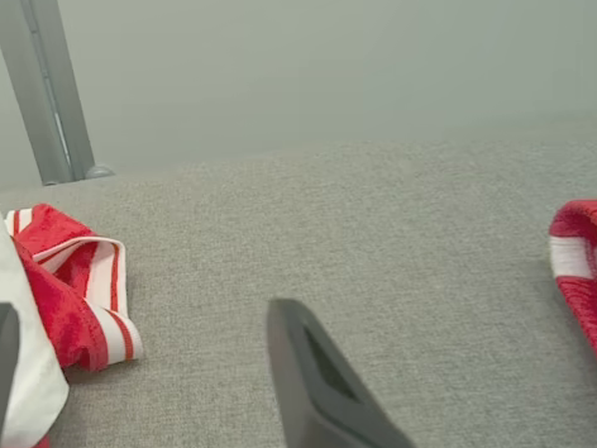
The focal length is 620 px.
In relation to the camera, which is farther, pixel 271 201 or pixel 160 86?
pixel 160 86

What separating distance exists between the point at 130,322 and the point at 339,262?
110mm

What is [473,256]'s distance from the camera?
12.68 inches

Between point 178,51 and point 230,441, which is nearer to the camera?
point 230,441

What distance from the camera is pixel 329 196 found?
15.15 inches

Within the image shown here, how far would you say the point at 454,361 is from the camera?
0.261m

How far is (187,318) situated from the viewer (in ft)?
0.926

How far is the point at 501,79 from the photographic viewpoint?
0.781m

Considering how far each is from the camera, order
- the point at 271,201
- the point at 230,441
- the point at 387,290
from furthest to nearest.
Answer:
the point at 271,201 > the point at 387,290 > the point at 230,441

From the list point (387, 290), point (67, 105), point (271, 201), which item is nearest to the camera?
point (387, 290)

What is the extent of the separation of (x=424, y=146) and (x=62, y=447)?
1.033 ft

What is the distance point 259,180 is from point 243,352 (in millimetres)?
174

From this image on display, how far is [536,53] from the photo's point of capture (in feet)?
2.531

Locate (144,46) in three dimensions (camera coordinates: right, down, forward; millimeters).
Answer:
(-167, -199, 698)

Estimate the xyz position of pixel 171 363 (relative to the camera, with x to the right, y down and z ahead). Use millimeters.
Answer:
(-51, 59, 257)

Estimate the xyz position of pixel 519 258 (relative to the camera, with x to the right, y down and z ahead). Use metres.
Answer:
(0.097, 0.017, 0.322)

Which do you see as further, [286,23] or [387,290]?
[286,23]

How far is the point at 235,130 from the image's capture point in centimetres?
76.8

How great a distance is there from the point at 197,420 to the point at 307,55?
0.566m

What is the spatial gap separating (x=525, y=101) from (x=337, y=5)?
0.795 feet

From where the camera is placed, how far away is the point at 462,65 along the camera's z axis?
76.5cm

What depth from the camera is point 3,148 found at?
0.707 meters

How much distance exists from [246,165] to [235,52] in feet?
1.032
